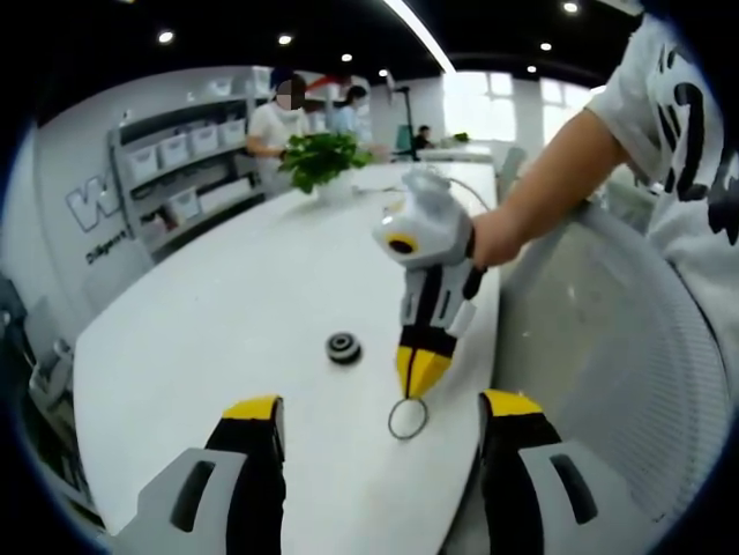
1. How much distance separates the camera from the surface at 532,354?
25.3 centimetres
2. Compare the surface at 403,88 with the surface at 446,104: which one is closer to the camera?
The surface at 403,88
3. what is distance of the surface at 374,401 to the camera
23.7 centimetres
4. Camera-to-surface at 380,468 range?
17.4 centimetres
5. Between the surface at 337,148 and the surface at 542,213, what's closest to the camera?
The surface at 542,213
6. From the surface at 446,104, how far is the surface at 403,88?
335.2 centimetres
